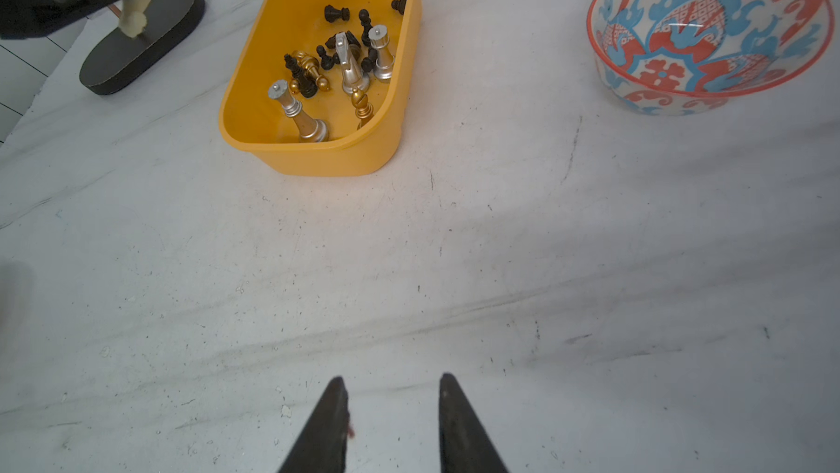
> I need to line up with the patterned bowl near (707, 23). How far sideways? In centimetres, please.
right 23.0 cm
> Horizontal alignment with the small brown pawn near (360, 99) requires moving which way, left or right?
left
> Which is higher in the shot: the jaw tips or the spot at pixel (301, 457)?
the jaw tips
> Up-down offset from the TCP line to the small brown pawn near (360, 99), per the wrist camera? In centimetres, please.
up 5.2 cm
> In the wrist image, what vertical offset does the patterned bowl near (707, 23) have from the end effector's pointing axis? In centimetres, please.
up 10.2 cm
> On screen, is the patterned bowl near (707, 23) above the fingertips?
yes
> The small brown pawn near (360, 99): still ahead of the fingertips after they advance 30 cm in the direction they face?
no
